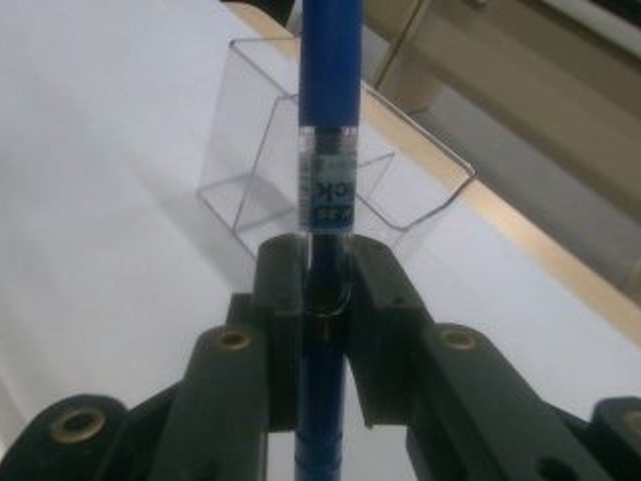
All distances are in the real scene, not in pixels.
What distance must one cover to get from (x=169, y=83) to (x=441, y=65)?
4.802ft

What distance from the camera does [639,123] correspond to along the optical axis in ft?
4.361

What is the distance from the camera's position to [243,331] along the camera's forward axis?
0.069 meters

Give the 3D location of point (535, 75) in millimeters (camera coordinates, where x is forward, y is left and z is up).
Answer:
(1440, -678, 524)

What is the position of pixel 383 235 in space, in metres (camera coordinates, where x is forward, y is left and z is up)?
(0.189, -0.026, 0.002)

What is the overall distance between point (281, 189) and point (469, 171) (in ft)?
0.300

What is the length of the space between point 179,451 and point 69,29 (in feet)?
1.357

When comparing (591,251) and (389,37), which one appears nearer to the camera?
(389,37)

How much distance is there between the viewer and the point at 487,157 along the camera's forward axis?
7.058 ft

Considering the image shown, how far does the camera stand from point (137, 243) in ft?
0.766

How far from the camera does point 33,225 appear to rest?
0.702ft

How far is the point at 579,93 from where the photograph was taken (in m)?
1.389

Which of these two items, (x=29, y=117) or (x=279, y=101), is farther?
(x=29, y=117)

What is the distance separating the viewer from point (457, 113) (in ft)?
7.752

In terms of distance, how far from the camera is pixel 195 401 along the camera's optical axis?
0.180ft

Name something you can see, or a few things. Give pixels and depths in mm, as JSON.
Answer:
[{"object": "organizer", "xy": [259, 171], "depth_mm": 227}, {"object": "pen", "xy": [329, 129], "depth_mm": 81}]

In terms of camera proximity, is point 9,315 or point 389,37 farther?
point 389,37

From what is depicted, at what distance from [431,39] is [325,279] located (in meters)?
1.714
